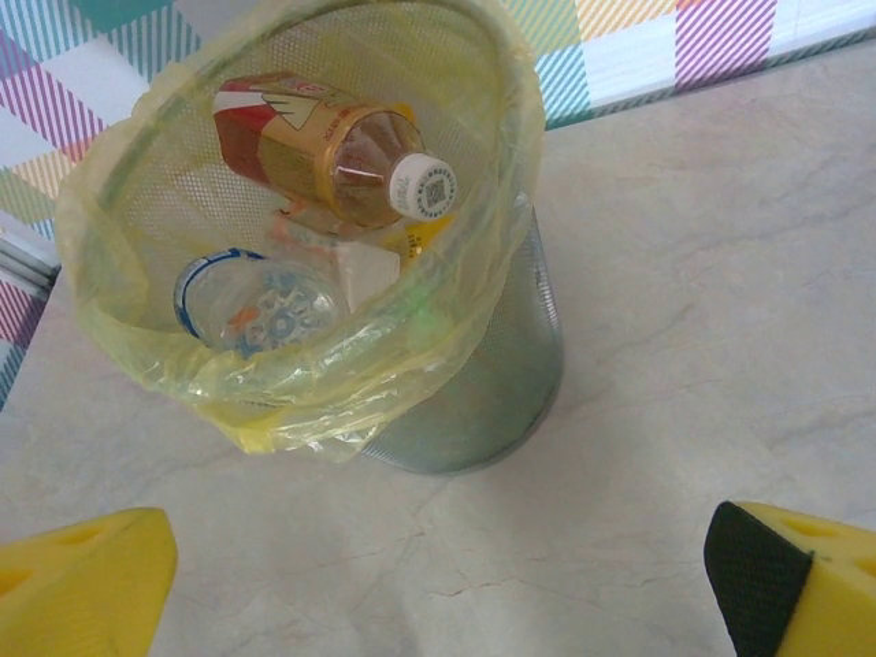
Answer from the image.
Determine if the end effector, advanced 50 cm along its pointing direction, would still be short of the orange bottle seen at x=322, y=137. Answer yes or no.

No.

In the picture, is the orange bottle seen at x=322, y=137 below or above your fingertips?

Above.

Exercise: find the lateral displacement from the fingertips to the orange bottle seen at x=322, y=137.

Left 2 in.

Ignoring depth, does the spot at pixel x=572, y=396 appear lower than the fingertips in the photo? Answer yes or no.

No.

